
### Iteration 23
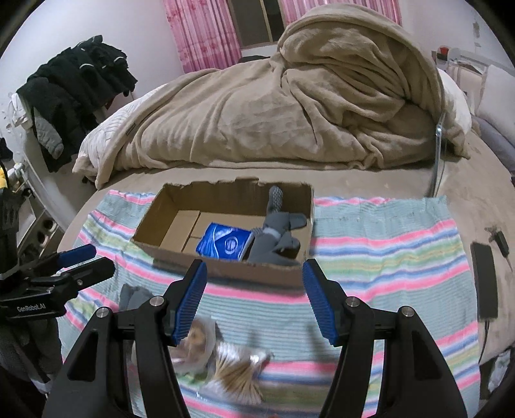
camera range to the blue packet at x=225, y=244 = 27.0 centimetres

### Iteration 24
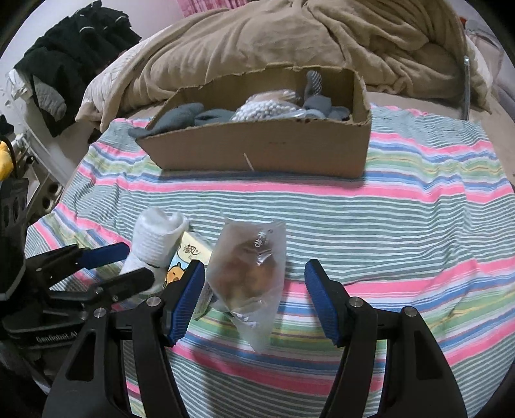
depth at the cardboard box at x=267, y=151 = 17.2 centimetres

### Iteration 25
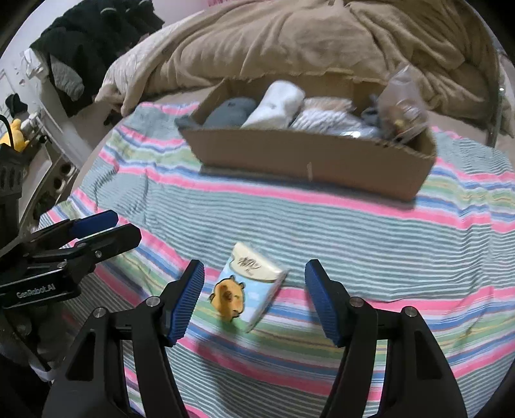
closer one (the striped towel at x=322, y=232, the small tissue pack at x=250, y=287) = the small tissue pack
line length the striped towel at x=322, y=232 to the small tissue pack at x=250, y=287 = 7.7 centimetres
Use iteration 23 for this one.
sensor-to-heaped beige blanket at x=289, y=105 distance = 39.5 centimetres
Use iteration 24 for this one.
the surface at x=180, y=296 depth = 8.0 centimetres
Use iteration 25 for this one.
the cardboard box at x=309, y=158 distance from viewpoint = 16.4 centimetres
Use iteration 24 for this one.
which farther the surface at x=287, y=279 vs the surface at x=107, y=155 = the surface at x=107, y=155
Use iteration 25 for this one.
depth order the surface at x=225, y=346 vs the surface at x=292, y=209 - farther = the surface at x=292, y=209
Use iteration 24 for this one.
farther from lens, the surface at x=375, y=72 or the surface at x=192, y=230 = the surface at x=375, y=72
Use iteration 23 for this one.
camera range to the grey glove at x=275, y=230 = 25.4 centimetres
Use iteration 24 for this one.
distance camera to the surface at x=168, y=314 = 6.8 centimetres
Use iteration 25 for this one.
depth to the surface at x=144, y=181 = 26.8 centimetres
